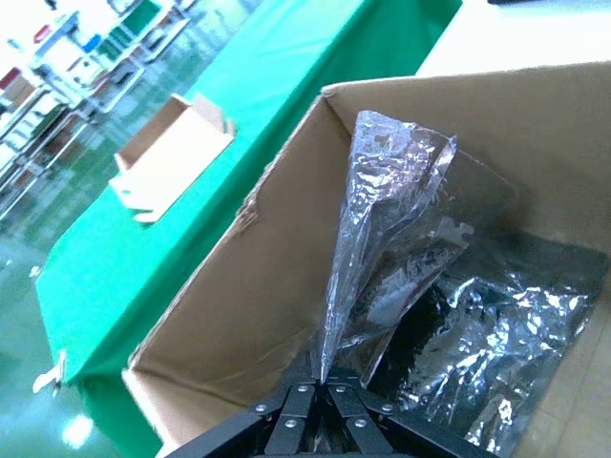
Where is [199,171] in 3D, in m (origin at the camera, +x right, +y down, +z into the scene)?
(-0.217, -0.117, 0.782)

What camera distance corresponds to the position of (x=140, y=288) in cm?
65.5

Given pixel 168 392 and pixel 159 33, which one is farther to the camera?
pixel 159 33

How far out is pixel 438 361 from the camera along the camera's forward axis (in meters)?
0.27

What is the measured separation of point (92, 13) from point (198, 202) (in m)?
6.68

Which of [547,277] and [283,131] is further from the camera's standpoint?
[283,131]

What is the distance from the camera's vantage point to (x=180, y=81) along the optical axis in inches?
179.67

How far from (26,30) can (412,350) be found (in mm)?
8039

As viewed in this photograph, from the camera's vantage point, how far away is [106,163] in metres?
4.40

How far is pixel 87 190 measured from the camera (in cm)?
421.8

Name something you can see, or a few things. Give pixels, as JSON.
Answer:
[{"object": "bag", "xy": [383, 257]}]

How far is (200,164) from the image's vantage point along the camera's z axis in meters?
0.79

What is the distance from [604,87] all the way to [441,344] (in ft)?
0.61

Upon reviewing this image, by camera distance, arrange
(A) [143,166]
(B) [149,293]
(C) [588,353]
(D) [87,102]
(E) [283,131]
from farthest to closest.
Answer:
(D) [87,102], (A) [143,166], (E) [283,131], (B) [149,293], (C) [588,353]

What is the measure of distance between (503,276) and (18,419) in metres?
2.85

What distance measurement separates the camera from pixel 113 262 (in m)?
0.78

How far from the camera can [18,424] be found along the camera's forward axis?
2148 millimetres

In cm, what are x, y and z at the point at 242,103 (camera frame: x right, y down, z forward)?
(-13.9, -28.6, 86.5)
